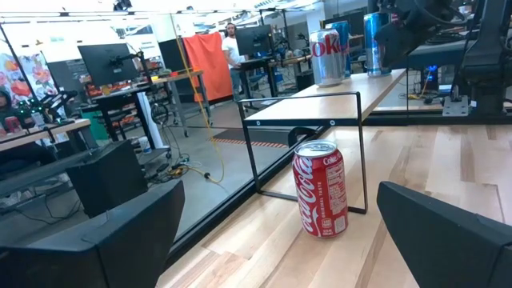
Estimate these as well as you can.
Prompt: which way does the red Coca-Cola can seen at (318,167) move in the image to get to the cola can seen at (328,62), up or down?
Response: up

Prompt: Would getting the cola can seen at (328,62) to the red Coca-Cola can seen at (318,167) involve moving it closer to the camera or farther from the camera?
Response: closer

Prompt: Is the width of the red Coca-Cola can seen at (318,167) small enough for fingers that open to 80 mm?
Response: yes

